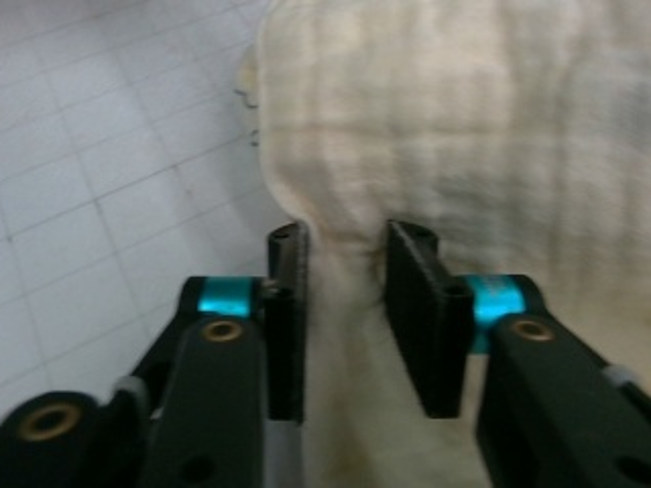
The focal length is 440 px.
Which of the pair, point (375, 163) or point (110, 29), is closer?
point (375, 163)

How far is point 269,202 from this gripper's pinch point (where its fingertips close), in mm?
27

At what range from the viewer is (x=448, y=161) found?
3.80 inches

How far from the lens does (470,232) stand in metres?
0.101

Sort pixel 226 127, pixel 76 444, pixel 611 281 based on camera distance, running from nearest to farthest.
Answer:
pixel 76 444, pixel 611 281, pixel 226 127

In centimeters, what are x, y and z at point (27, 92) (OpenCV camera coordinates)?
(-10.0, -5.1, 14.2)

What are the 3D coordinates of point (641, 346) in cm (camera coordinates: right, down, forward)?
(6.8, 2.2, 9.8)

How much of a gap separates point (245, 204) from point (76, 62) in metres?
0.087

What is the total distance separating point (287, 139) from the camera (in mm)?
104

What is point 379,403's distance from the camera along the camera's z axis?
88 mm

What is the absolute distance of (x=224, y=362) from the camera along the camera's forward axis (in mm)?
61

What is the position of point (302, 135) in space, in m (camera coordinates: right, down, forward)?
(-0.006, -0.025, 0.102)

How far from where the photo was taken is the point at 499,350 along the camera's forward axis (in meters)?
0.068

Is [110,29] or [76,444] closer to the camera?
[76,444]

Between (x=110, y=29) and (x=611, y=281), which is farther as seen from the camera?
(x=110, y=29)

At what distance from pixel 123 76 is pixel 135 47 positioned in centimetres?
1.4

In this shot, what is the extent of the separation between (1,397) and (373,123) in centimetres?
10.6

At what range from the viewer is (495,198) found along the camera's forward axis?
0.316 feet

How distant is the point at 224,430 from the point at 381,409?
45mm

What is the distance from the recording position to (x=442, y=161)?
9.7 cm

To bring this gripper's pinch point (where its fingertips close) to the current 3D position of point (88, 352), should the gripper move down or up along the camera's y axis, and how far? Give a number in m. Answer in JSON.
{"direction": "down", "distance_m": 0.018}

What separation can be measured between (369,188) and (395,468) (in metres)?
0.057

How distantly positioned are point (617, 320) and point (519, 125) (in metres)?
0.048

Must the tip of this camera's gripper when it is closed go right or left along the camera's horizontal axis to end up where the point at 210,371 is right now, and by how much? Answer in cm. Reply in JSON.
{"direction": "left", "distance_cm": 1.8}

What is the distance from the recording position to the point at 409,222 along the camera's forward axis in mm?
102

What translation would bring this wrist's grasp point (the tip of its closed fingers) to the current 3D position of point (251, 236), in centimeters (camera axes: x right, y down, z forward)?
(-2.3, -1.0, 0.7)

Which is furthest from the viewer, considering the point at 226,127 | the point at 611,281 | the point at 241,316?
the point at 226,127
